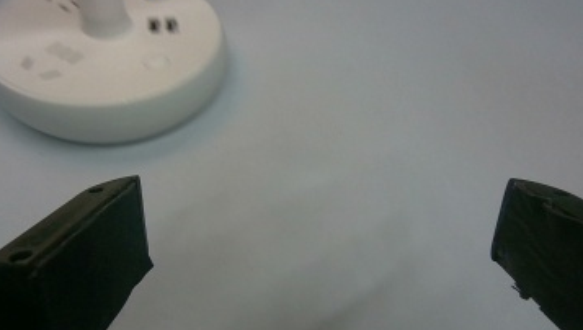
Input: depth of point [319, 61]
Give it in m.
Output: 0.237 m
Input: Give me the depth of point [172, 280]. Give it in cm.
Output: 14.1 cm
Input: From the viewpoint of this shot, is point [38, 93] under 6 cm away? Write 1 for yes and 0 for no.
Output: 0
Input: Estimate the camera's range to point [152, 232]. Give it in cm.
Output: 15.1 cm
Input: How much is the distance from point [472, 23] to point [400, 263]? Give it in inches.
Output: 9.1 in
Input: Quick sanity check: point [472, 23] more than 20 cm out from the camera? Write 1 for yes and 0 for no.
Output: 1
